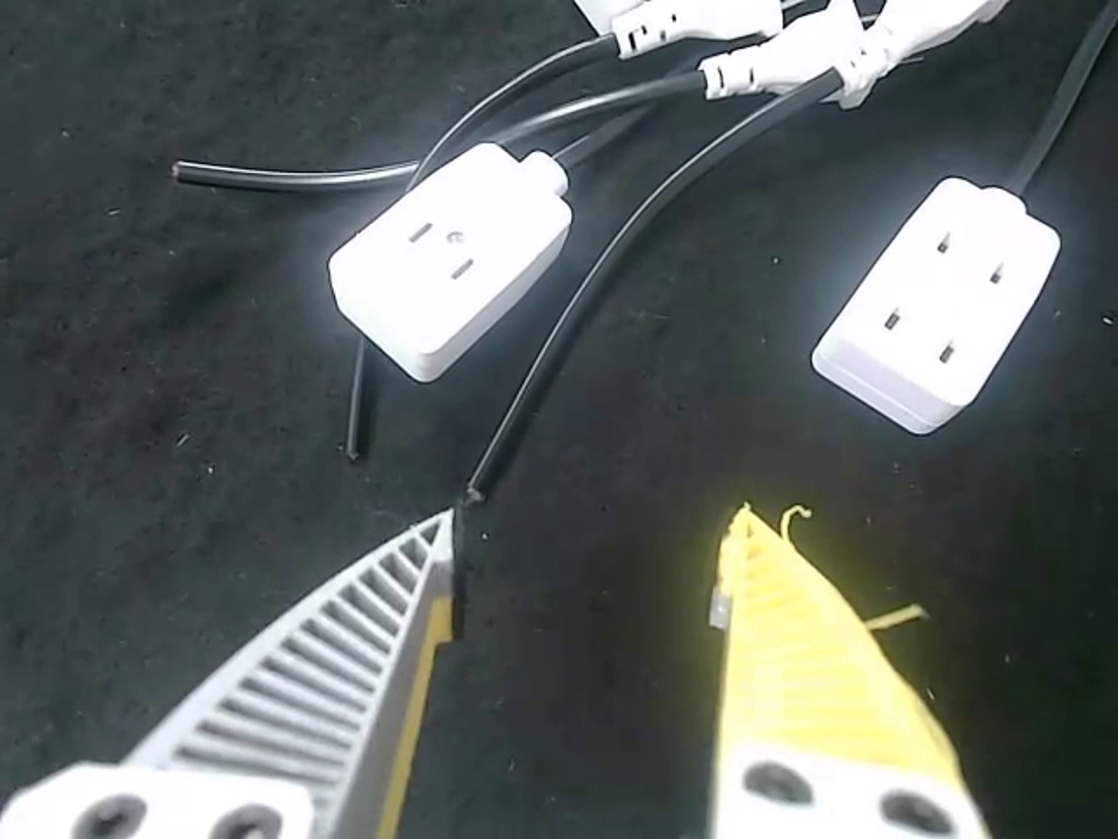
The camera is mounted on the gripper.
**The single outlet located at (451, 261) — how wide is it in reality? (Unit: m)**
0.032

**What is the depth value of the single outlet located at (451, 261)? (Unit: m)**
0.164

**Depth estimate for the double outlet located at (938, 303), please. (Unit: m)**
0.155

**Give me the width of the double outlet located at (938, 303), please. (Unit: m)**
0.029

**What's the overall length of the single outlet located at (451, 261)? (Unit: m)**
0.057

